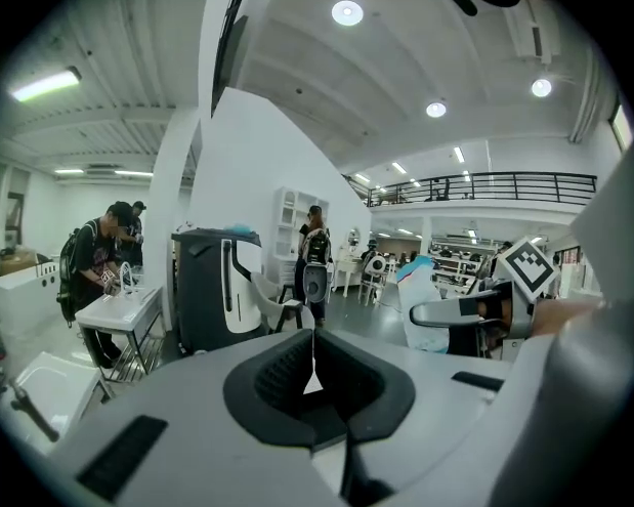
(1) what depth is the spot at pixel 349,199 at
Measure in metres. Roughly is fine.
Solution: ~3.7m
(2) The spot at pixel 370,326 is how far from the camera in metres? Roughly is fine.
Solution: ~2.1m
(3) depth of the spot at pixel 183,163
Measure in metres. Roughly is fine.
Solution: ~1.2m
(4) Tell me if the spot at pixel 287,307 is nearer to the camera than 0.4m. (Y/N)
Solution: N
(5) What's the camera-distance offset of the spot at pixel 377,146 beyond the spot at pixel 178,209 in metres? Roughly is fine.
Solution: ~2.7m
